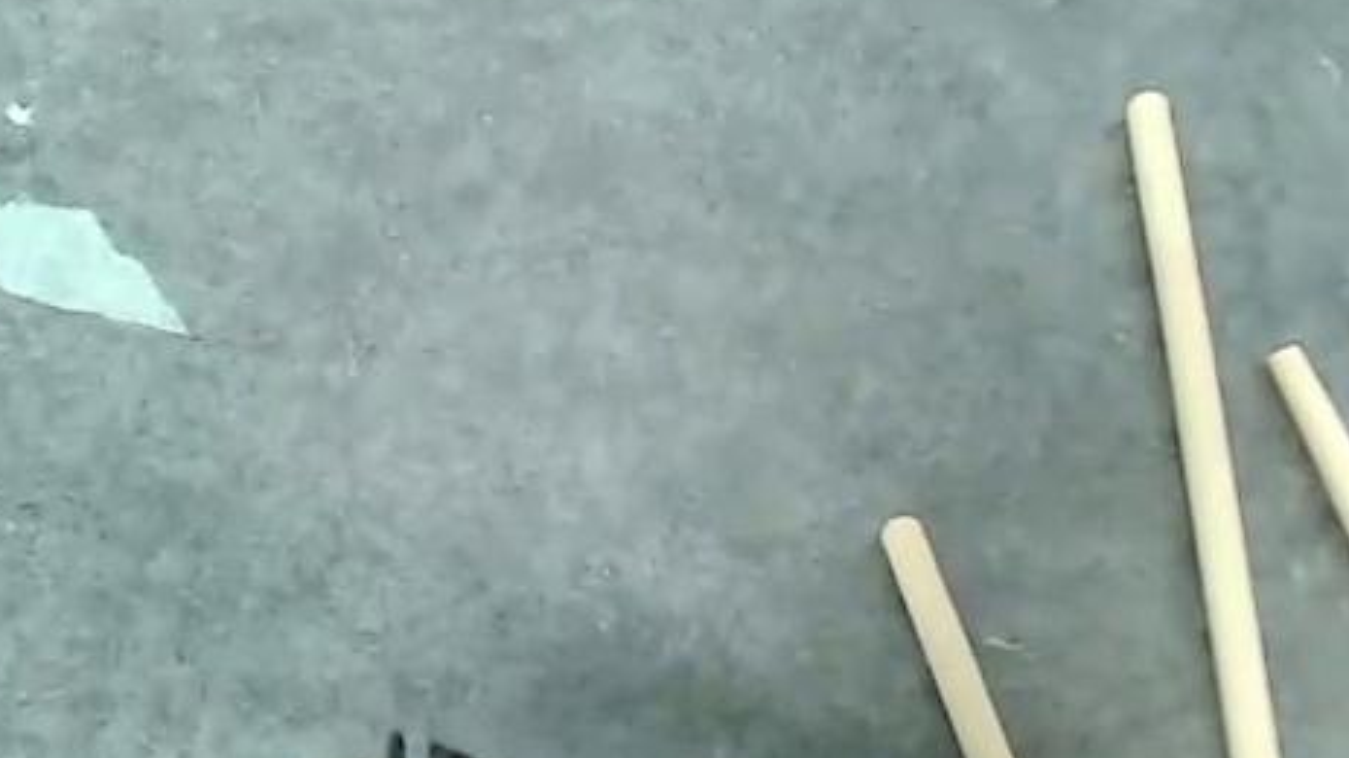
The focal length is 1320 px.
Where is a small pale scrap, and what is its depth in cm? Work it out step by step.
Location: (39, 255)
Opposite edges: (23, 296), (62, 208)
Size in the image = √((62 - 23)² + (296 - 208)²) = 96 px
Real size ≈ 1.2 cm
Depth = focal length · real size / size in the image = 1320 · 1.2 / 96 = 16.5 cm
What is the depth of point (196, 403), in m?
0.161
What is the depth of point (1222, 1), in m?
0.172
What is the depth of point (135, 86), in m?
0.167
